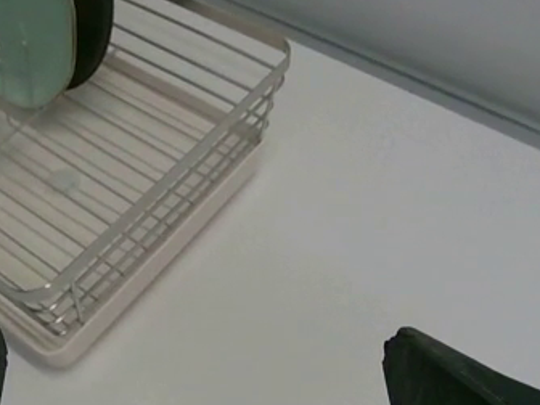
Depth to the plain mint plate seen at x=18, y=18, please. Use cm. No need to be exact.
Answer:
57 cm.
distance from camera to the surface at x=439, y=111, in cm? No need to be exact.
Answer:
68 cm.
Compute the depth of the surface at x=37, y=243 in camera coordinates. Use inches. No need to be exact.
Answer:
22 in.
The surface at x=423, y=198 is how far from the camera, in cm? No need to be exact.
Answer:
61 cm.
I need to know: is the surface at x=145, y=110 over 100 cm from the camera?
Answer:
No.
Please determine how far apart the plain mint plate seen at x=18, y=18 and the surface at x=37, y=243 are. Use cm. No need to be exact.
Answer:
21 cm.
